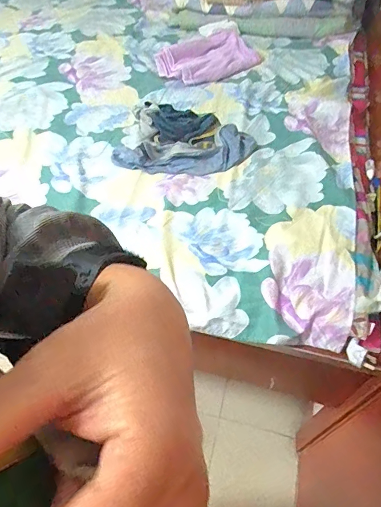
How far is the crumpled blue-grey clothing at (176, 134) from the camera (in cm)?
101.9
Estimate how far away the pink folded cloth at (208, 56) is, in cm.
130.8
